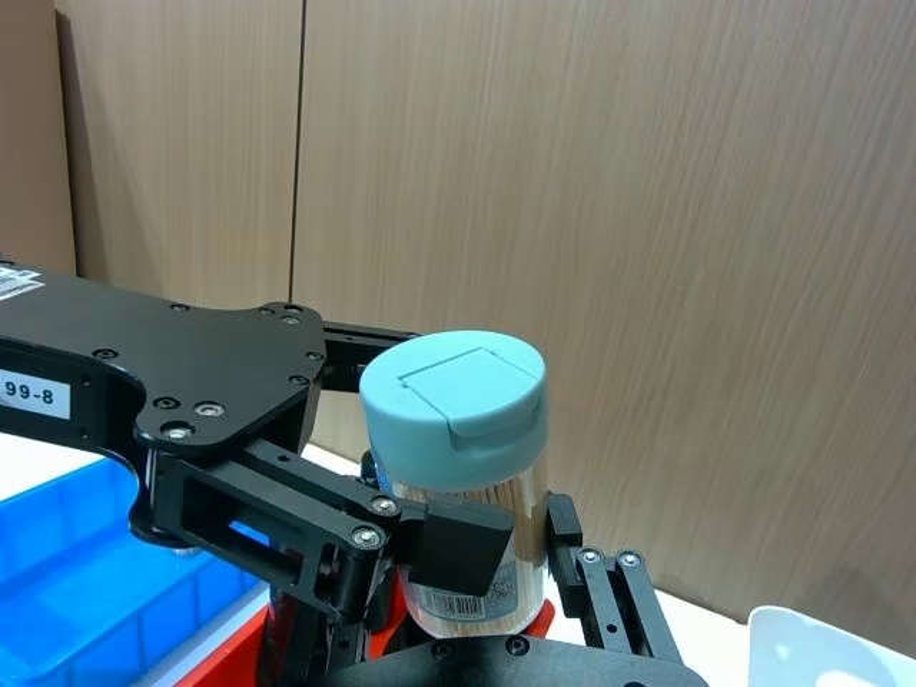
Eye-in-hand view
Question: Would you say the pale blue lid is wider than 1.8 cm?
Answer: yes

